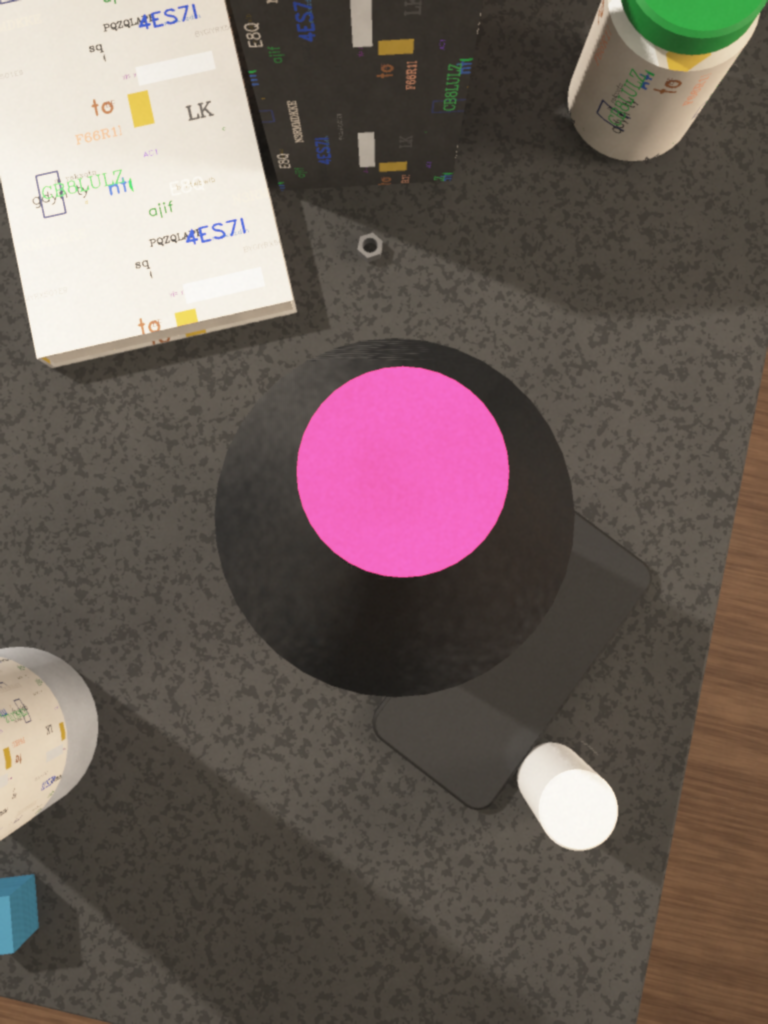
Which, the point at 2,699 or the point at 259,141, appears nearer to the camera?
the point at 2,699

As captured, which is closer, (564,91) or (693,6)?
(693,6)

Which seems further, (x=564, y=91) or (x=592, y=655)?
(x=564, y=91)

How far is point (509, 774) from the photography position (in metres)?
0.400

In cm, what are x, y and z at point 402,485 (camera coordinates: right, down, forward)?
(0.3, -0.4, 10.8)

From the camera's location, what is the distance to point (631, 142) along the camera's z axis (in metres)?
0.412

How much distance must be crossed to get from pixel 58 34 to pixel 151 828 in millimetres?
436

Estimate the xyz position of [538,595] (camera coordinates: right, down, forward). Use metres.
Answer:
(0.035, 0.019, 0.173)

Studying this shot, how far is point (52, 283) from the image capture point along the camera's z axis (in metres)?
0.410

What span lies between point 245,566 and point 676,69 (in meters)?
0.329

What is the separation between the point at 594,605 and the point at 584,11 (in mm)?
343

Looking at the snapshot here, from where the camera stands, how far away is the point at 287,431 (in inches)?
6.07

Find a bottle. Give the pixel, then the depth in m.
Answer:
(396, 513), 0.107 m

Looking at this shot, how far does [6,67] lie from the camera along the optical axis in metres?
0.420

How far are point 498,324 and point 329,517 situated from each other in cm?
34.5

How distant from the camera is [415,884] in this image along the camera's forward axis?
1.323 feet

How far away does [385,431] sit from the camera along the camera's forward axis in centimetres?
10.8

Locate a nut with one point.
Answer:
(373, 240)

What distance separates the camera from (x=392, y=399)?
109 mm
